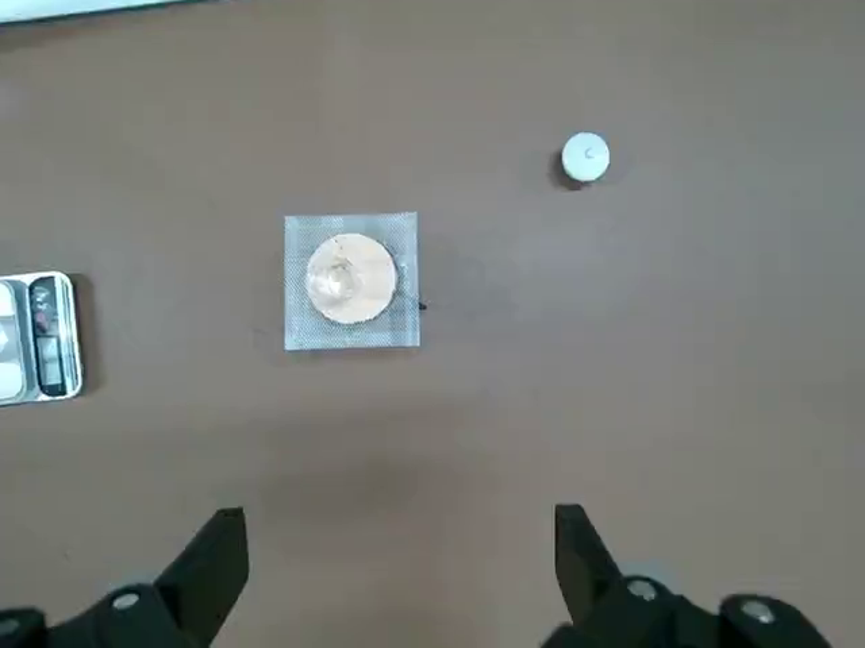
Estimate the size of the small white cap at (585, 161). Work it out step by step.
Actual span ≈ 5.4 cm
Endpoints: (585, 132), (585, 181)
Span in the image = 181 - 132 = 49 px
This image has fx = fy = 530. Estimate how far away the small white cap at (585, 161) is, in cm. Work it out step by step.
Distance from the camera = focal length * actual span / span in the image = 530 * 5.4 / 49 = 58.4 cm
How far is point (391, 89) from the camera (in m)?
0.617
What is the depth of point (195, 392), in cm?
62.3
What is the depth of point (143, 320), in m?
0.625
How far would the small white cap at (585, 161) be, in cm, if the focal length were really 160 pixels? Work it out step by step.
Distance from the camera = focal length * actual span / span in the image = 160 * 5.4 / 49 = 17.6 cm
